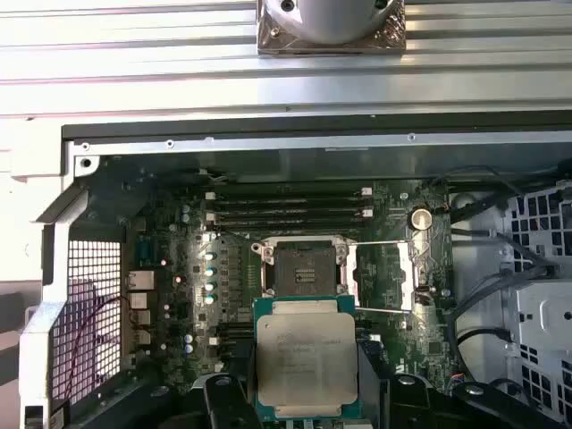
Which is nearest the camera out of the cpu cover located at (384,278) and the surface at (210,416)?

The surface at (210,416)

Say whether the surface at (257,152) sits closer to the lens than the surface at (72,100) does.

Yes

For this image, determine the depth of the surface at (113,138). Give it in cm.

20.4 cm

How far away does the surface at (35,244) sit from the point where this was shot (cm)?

21.4 cm

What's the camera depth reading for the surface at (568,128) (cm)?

20.1 cm

